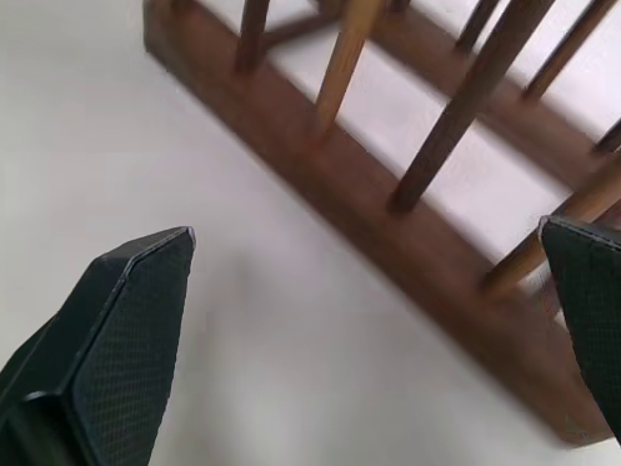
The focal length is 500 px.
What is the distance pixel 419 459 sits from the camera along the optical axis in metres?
0.127

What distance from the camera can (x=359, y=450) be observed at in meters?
0.125

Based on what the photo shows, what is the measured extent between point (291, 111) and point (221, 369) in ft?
0.293

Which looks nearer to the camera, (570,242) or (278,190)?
(570,242)

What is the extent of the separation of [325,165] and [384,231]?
0.029 meters

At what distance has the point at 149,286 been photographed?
0.079m

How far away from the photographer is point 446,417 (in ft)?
0.447

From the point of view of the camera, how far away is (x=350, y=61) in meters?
0.150

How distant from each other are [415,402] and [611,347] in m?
0.068

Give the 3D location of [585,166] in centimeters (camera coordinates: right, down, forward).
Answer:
(11.6, -2.8, 20.4)

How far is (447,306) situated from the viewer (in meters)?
0.147

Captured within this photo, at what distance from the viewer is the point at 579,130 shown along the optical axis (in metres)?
0.222

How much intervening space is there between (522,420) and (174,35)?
174 millimetres

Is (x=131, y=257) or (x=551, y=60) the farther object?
(x=551, y=60)

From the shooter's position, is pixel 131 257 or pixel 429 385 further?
pixel 429 385

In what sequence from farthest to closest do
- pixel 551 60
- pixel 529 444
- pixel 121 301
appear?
pixel 551 60 → pixel 529 444 → pixel 121 301

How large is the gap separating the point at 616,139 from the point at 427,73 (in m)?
0.085

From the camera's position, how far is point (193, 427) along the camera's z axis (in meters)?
0.118

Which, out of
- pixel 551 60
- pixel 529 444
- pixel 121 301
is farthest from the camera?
pixel 551 60

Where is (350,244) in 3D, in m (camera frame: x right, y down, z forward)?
(0.013, 0.004, 0.162)

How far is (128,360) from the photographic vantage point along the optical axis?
0.071m

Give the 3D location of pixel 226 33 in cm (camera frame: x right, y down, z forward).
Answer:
(-3.2, -7.7, 18.7)
